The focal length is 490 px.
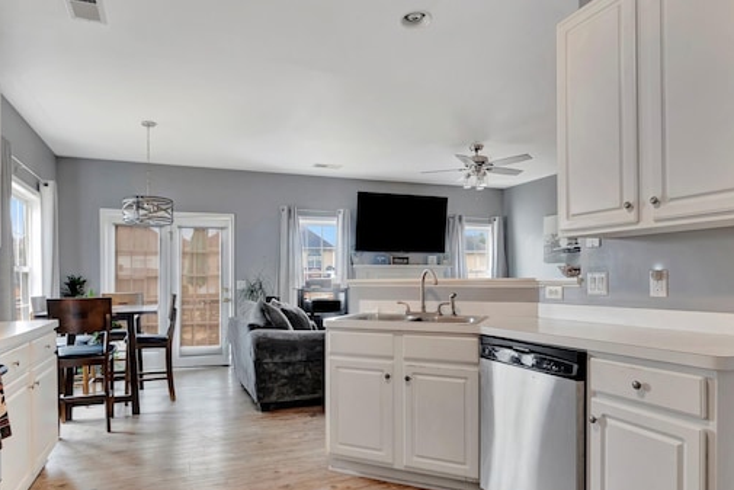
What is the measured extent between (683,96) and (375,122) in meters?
3.10

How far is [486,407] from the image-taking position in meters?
2.47

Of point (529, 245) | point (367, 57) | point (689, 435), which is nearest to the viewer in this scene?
point (689, 435)

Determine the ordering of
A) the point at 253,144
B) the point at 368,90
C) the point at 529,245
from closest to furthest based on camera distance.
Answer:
the point at 368,90 → the point at 253,144 → the point at 529,245

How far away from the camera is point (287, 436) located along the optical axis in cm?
352

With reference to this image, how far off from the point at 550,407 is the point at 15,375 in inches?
96.6

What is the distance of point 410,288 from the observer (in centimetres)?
334

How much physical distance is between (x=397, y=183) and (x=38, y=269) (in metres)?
4.93

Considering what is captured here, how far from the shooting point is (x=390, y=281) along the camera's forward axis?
341cm

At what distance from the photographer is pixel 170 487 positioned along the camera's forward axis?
2.64 metres

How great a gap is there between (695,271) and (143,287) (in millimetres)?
5925

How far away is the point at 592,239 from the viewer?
2661mm

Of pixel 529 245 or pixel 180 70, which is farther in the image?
pixel 529 245

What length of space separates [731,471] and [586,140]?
142 centimetres

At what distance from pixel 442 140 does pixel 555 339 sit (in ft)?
12.1

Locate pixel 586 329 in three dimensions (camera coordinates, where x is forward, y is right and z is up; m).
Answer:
(2.29, 1.00, -0.39)

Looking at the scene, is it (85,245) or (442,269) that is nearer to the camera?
(85,245)

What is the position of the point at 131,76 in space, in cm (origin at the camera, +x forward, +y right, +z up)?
(354, -170, 121)

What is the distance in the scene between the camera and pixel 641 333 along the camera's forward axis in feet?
6.86

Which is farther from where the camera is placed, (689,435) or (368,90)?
(368,90)

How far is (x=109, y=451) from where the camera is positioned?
126 inches

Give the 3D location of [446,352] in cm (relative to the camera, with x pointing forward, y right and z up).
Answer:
(260, 42, -57)

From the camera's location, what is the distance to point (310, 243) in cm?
723
